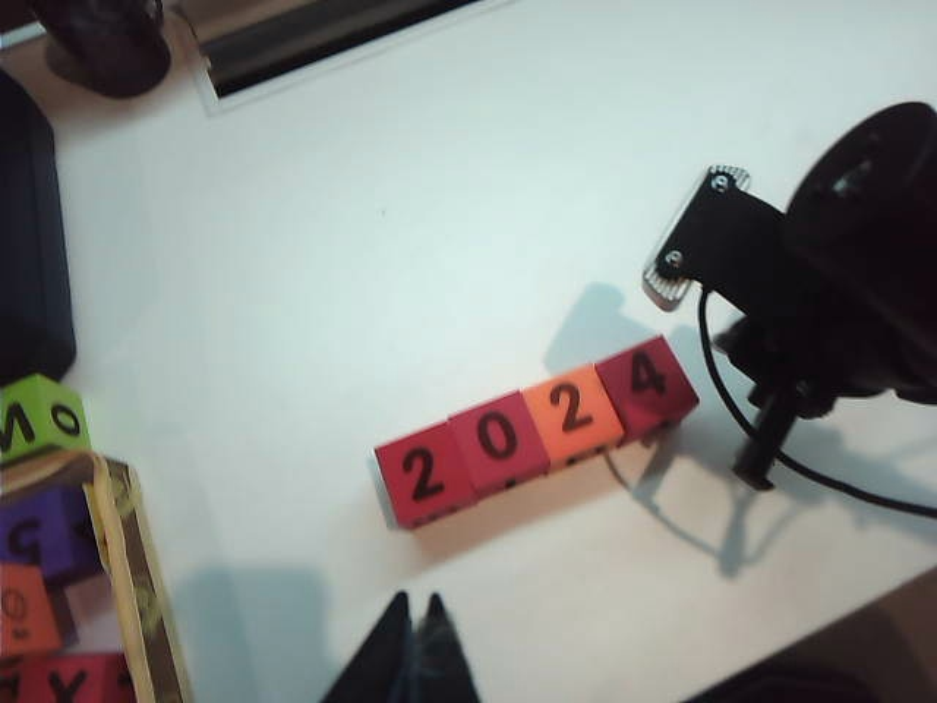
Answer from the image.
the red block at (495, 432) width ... 0.049m
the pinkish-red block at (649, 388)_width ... 0.050m
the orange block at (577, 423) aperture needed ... 0.049m
